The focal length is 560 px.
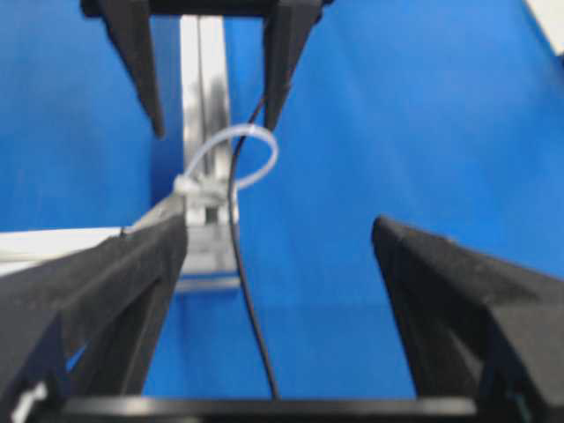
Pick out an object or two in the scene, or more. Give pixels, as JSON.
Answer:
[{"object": "wire", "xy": [247, 300]}]

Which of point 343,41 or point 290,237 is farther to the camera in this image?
point 343,41

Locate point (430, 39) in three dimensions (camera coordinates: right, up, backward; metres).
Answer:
(0.133, 0.141, -0.469)

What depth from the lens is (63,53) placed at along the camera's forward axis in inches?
16.21

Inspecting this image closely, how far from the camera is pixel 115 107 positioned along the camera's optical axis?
0.387 m

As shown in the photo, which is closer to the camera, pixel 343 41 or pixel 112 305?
pixel 112 305

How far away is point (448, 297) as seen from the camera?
98 mm

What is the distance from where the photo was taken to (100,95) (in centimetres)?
39.2

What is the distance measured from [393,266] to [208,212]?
19.0cm

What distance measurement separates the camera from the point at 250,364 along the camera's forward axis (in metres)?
0.294

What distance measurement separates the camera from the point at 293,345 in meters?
0.302

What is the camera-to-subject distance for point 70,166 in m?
0.355

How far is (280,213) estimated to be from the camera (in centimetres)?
35.1

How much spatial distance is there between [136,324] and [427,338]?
2.54 inches

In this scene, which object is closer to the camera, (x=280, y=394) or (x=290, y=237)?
(x=280, y=394)

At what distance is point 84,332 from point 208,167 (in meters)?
0.246

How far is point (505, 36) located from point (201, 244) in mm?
344

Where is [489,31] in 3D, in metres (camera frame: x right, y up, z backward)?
(0.188, 0.153, -0.484)
